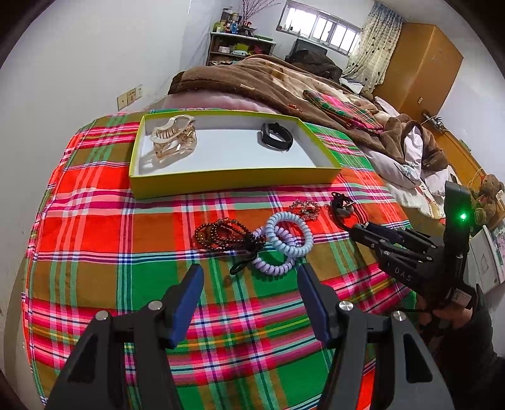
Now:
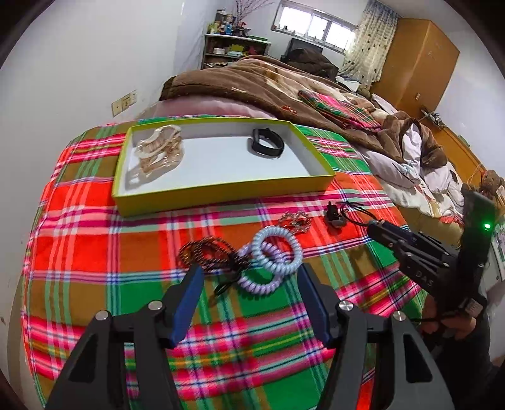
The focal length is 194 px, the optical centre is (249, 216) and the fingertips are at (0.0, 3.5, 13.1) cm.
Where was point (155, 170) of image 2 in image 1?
[168, 156]
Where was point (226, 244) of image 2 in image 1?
[241, 226]
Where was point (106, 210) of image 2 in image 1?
[119, 193]
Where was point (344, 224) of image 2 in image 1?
[350, 214]
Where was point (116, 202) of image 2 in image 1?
[130, 184]
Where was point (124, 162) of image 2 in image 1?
[138, 148]
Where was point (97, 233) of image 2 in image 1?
[109, 214]
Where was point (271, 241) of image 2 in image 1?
[282, 226]
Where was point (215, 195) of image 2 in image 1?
[228, 181]
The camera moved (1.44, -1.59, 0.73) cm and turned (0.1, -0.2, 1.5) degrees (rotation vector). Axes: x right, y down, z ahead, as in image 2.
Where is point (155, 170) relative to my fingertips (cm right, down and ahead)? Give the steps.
Match in image 1: (168, 156)
Lens distortion: too large to triangulate
Depth by eye ~ 21.1 cm
Right of the camera ~ -11.4 cm
Down from the camera ~ -5.7 cm
Offset = (right, down, depth) - fingertips = (-11.4, -5.7, 21.1) - (0.0, 3.5, 13.1) = (-11.4, -9.2, 8.0) cm
Between the fingers? no
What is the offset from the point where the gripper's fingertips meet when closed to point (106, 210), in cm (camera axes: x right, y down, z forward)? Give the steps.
Match in image 1: (119, 193)
Lens distortion: too large to triangulate
Depth by eye ~ 17.5 cm
Right of the camera ~ -16.1 cm
Down from the camera ~ -0.7 cm
Offset = (right, down, depth) - fingertips = (-16.1, -0.7, 17.5) - (0.0, 3.5, 13.1) = (-16.1, -4.2, 4.4) cm
Between the fingers? no
